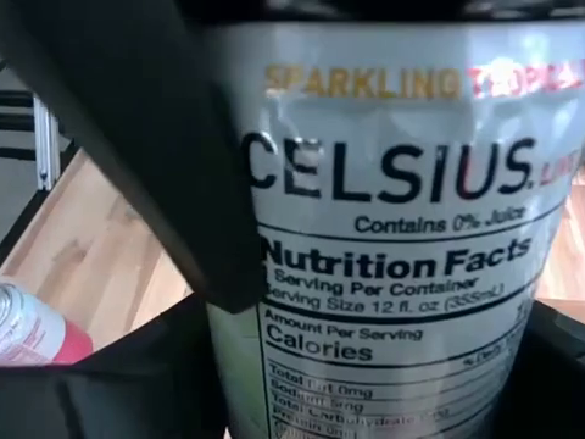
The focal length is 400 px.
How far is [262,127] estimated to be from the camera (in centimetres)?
4.1

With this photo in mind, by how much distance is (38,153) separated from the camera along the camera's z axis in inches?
21.52

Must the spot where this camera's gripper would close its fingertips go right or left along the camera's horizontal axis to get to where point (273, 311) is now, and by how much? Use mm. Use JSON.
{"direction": "left", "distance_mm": 19}

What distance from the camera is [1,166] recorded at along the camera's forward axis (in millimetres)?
1859

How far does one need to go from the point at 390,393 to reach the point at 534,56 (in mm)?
45

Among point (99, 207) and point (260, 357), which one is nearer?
point (260, 357)

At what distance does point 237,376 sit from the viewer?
2.55 inches

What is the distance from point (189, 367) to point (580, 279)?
46.7 centimetres

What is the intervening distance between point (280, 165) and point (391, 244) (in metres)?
0.016

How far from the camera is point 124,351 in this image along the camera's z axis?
0.062 meters

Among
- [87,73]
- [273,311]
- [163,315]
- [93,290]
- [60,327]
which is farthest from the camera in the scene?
[93,290]

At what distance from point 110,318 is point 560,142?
462 mm

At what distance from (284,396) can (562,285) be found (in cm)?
44.4

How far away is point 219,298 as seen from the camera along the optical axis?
1.99 inches

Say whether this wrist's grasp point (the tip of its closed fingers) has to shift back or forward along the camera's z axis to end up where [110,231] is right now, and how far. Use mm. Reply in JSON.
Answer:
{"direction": "forward", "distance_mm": 393}

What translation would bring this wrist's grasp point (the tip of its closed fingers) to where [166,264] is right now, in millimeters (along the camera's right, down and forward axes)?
(-161, 34, 357)

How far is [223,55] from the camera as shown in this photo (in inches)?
1.62

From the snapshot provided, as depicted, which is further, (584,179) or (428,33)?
(584,179)

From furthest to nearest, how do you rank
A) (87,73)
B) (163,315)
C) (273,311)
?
(163,315) > (273,311) > (87,73)

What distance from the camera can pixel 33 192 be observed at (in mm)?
554

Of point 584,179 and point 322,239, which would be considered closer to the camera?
point 322,239

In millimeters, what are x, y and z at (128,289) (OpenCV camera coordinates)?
(-181, 78, 450)

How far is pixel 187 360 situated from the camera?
6.2 centimetres

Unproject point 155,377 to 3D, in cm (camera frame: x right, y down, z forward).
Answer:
(-1.8, 2.0, 5.2)

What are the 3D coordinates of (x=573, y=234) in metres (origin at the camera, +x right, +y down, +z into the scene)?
(0.321, 0.018, 0.431)

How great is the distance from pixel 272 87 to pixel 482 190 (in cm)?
2.5

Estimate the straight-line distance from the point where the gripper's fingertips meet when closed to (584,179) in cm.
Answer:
51.3
